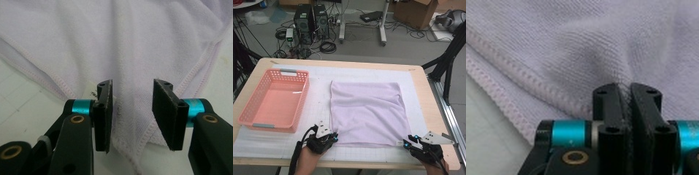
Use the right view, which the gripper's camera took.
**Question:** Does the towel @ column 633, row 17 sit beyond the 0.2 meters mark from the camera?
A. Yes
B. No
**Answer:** B.

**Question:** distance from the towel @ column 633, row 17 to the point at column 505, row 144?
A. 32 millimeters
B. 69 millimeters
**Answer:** B.

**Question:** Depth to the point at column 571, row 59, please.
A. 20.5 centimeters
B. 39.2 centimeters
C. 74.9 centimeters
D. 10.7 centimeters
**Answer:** D.

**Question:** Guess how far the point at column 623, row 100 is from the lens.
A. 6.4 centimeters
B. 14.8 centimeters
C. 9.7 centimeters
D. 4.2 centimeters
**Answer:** C.

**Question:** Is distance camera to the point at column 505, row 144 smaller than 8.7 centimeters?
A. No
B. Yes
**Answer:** A.

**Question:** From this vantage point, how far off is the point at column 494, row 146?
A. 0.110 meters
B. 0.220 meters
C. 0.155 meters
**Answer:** A.

